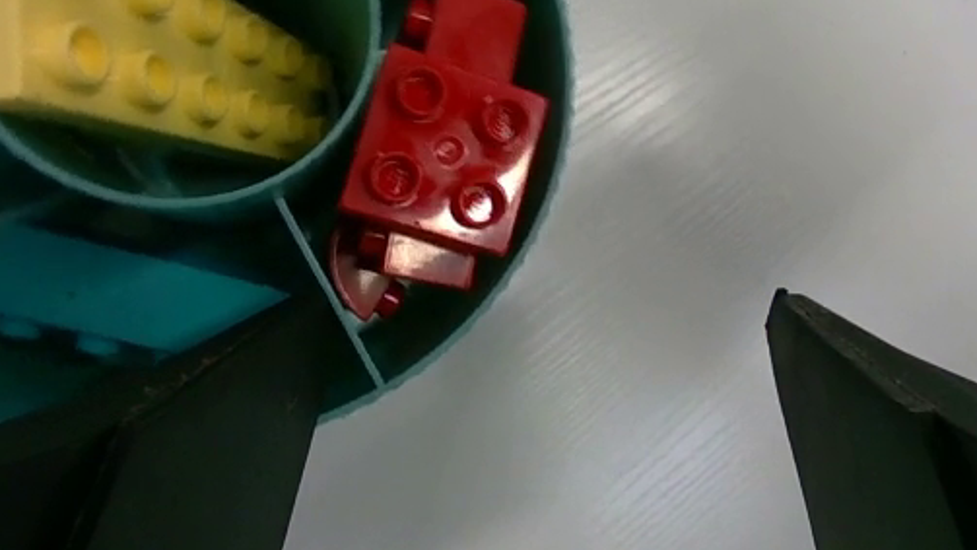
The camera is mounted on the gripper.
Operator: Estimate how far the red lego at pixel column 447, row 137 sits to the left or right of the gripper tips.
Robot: Close to 0.018 m left.
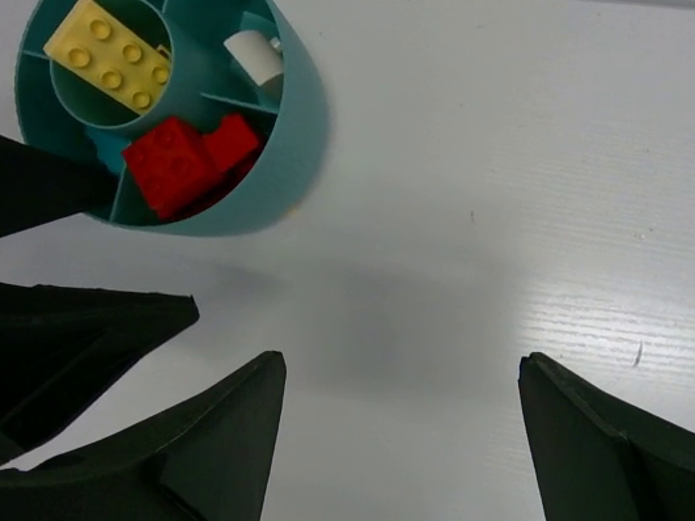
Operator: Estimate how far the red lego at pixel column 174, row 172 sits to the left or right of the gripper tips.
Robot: Close to 0.108 m left.
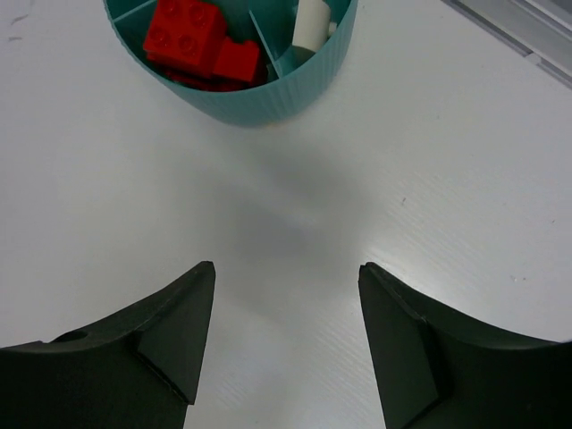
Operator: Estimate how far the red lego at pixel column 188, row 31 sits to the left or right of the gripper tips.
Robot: Close to 0.050 m left.
